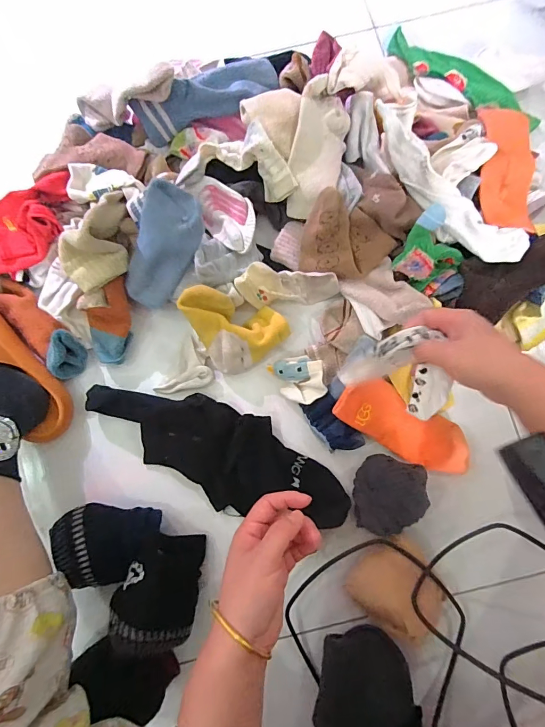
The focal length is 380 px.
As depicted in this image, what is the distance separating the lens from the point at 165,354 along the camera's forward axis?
0.511 m

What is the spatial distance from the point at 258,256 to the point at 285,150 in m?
0.129

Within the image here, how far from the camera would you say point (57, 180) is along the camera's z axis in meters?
0.501

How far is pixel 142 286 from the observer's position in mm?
488

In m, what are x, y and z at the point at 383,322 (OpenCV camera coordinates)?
(0.137, -0.050, 0.472)

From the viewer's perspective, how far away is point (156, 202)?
442 millimetres

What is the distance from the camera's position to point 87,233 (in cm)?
42.2

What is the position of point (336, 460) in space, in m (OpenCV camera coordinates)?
(0.080, 0.122, 0.483)

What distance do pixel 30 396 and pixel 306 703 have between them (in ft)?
1.563

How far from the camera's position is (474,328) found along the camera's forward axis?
13.10 inches

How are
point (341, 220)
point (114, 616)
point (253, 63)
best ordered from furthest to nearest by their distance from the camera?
point (253, 63) → point (341, 220) → point (114, 616)

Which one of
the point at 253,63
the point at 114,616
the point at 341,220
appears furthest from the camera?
the point at 253,63

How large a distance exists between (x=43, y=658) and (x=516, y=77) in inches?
34.22

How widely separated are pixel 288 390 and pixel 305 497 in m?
0.168

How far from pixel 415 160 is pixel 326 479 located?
15.34 inches

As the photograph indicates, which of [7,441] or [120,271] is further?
[120,271]

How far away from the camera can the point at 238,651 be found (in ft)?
0.904

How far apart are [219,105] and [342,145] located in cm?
18.4

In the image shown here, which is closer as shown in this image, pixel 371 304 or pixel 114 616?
pixel 114 616

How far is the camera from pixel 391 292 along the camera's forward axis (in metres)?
0.482

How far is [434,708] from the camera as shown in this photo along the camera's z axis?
41.8cm

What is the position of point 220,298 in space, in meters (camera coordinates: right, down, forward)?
(-0.063, -0.079, 0.462)

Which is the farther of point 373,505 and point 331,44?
point 331,44
